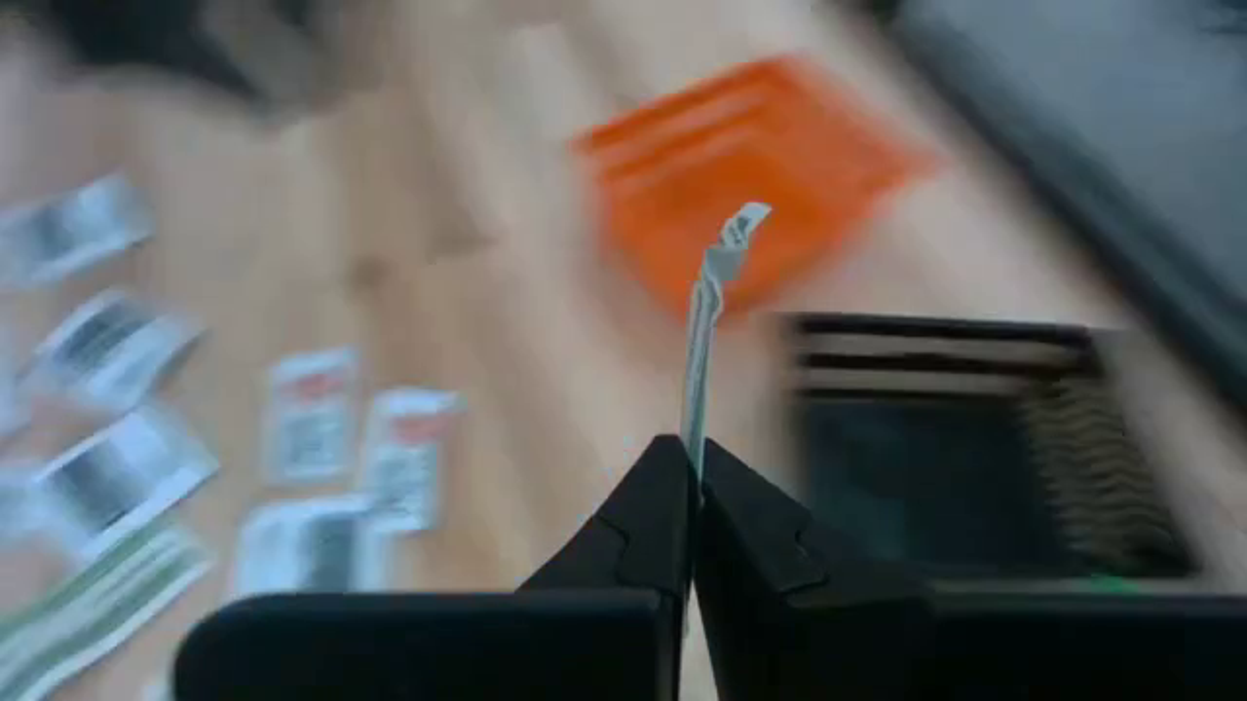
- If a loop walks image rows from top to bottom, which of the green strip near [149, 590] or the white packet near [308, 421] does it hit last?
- The green strip
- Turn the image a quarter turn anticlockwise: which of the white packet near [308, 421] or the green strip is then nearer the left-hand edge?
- The white packet
